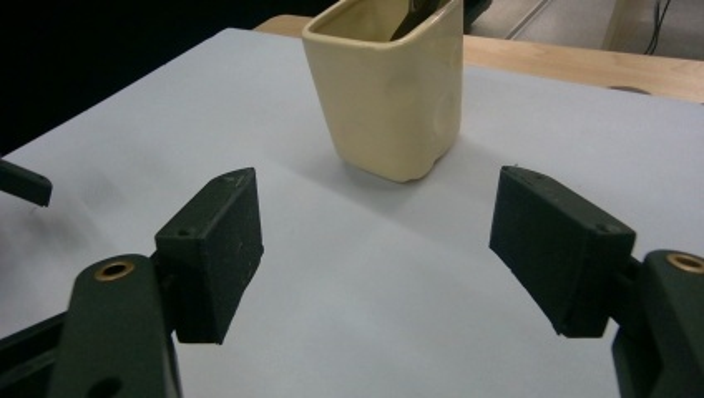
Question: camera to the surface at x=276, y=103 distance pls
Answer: Somewhere near 39.3 centimeters.

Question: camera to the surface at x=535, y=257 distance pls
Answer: Somewhere near 8.7 centimeters.

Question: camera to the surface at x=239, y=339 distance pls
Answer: Somewhere near 21.5 centimeters.

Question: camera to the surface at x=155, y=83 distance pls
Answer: Somewhere near 48.9 centimeters.

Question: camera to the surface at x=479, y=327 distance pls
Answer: Somewhere near 19.2 centimeters.

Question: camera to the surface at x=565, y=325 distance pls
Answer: Somewhere near 7.8 centimeters.

